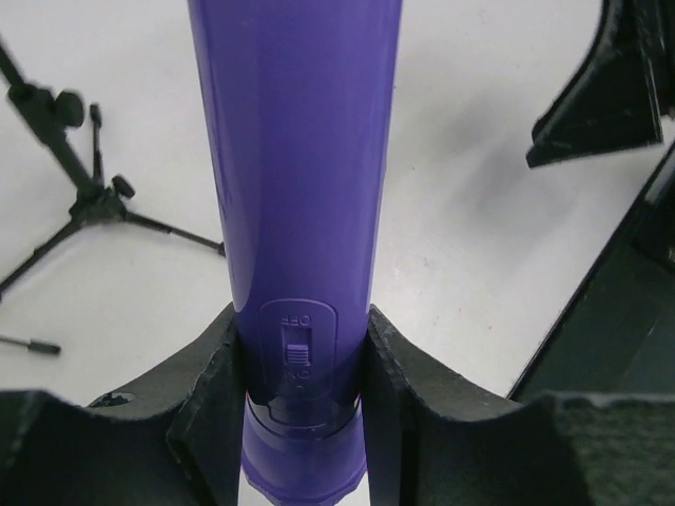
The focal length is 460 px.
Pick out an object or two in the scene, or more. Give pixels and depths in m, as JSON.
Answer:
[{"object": "switch", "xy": [296, 346], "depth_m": 0.103}, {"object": "purple microphone", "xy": [294, 158], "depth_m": 0.078}]

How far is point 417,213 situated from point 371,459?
0.336 meters

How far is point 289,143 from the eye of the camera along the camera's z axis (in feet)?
0.250

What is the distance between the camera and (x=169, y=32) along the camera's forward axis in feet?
1.606

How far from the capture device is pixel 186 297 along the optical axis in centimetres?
37.4

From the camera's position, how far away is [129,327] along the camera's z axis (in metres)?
0.358

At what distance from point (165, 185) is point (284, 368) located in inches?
13.81

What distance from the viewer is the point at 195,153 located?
1.414ft

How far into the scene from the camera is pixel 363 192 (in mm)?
88

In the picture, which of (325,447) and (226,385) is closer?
(226,385)

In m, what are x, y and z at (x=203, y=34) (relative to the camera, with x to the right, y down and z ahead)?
(-0.021, -0.034, 0.070)

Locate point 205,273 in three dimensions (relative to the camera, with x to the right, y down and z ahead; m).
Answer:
(-0.113, 0.017, 0.384)

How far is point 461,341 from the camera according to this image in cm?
38.7

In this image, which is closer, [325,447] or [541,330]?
[325,447]

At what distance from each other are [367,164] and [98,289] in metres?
0.351

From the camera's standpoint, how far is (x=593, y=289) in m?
0.423

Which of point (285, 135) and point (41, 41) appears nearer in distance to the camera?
point (285, 135)

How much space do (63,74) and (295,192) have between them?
489 millimetres
